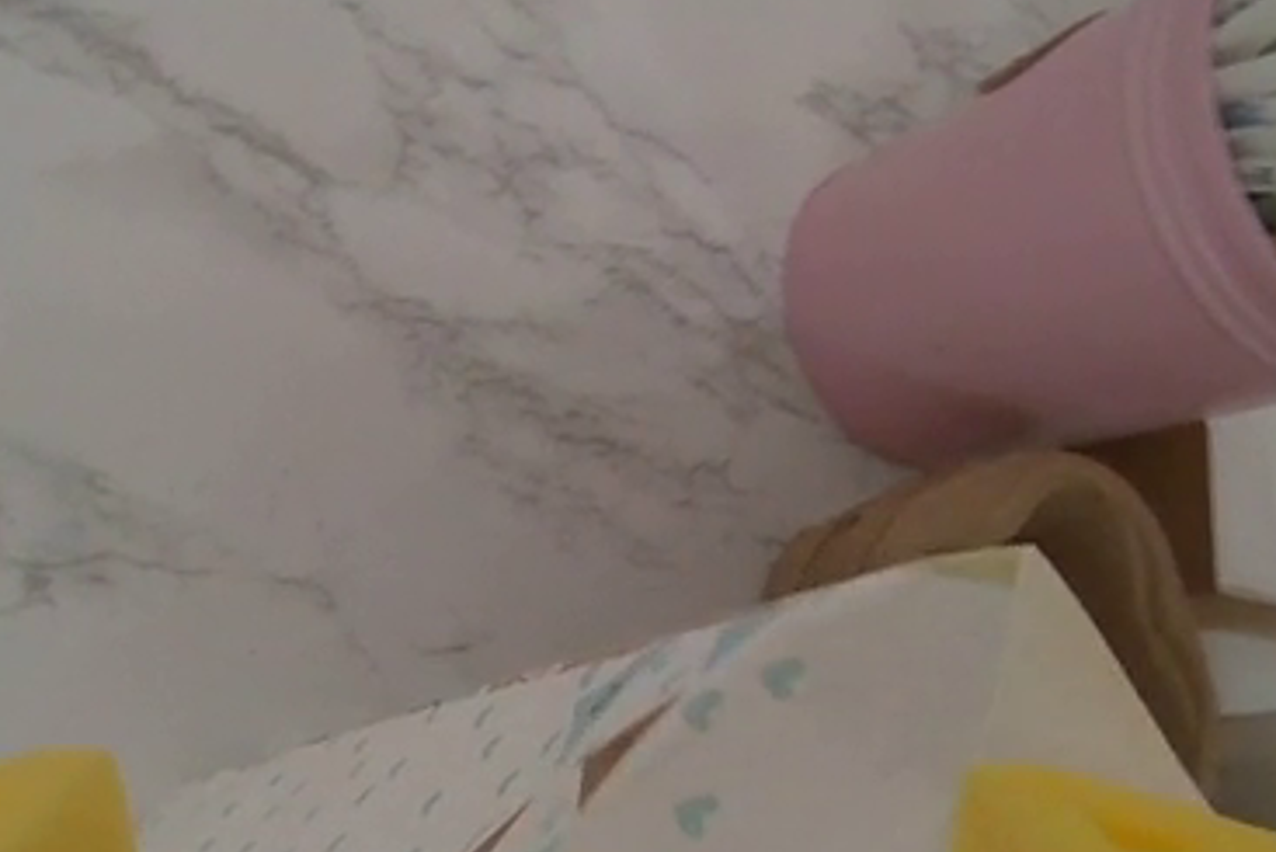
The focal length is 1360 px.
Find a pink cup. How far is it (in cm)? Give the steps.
Pixel: (1048, 269)
Opposite edges: (991, 95), (1130, 429)
Apparent span = sqrt((1130 - 991)^2 + (429 - 95)^2) = 362 px
True span: about 9.5 cm
Distance = focal length * true span / apparent span = 1360 * 9.5 / 362 = 35.7 cm
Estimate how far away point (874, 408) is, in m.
0.40
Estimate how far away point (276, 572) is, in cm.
34.0
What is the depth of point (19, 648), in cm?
31.2
